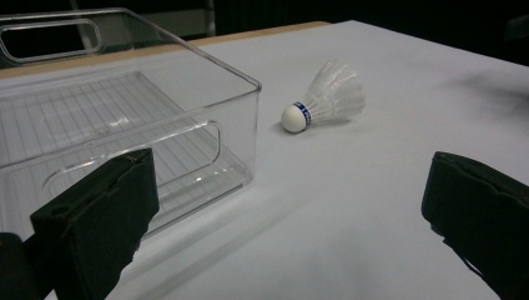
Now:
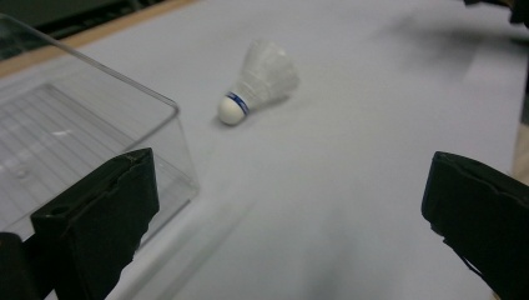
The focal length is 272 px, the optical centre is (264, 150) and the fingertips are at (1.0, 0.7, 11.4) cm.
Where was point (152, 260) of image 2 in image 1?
[192, 232]
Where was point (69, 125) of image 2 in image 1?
[146, 103]
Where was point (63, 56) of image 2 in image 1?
[166, 53]
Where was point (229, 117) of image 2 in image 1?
[291, 124]
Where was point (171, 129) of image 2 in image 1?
[247, 103]
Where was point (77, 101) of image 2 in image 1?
[159, 88]
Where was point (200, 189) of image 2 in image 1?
[253, 178]
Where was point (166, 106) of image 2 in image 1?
[249, 85]
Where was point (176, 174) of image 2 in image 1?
[234, 161]
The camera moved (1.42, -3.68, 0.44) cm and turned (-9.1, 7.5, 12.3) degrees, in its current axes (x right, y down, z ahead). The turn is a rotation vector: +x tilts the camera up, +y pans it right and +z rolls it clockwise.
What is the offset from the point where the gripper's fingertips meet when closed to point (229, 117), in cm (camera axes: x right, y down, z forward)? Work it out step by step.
Match in image 1: (291, 124)
Lens distortion: small
Without the rotation = (291, 124) rotated by (9.1, -7.5, -12.3) degrees = (245, 78)
Parallax in y = 78 - 117 = -39 px
Pixels from centre = 78 - 150 = -72 px
Depth = (focal length × move down - pixels from centre × move ahead) / parallax = (272 × (-3.68) - (-72) × 0.44) / (-39) = (-1000.96 - (-31.68)) / (-39) = -969.28 / (-39) = 24.9 cm
Right of the camera = (x - centre x) × depth / focal length = (229 - 264) × 24.9 / 272 = -3.2 cm
Down from the camera = (y - centre y) × depth / focal length = (117 - 150) × 24.9 / 272 = -3.0 cm
Offset = (right, down, depth) - fingertips = (-3.2, -3.0, 24.9) - (1.0, 0.7, 11.4) = (-4.2, -3.7, 13.5) cm
Between the fingers? no
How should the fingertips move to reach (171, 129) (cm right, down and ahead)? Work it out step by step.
Match in image 1: (247, 103)
Lens distortion: small
Without the rotation = (247, 103) rotated by (9.1, -7.5, -12.3) degrees = (194, 65)
Parallax in y = 65 - 129 = -64 px
Pixels from centre = 65 - 150 = -85 px
Depth = (focal length × move down - pixels from centre × move ahead) / parallax = (272 × (-3.68) - (-85) × 0.44) / (-64) = (-1000.96 - (-37.4)) / (-64) = -963.56 / (-64) = 15.1 cm
Right of the camera = (x - centre x) × depth / focal length = (171 - 264) × 15.1 / 272 = -5.2 cm
Down from the camera = (y - centre y) × depth / focal length = (129 - 150) × 15.1 / 272 = -1.2 cm
Offset = (right, down, depth) - fingertips = (-5.2, -1.2, 15.1) - (1.0, 0.7, 11.4) = (-6.2, -1.9, 3.7) cm
Between the fingers? no
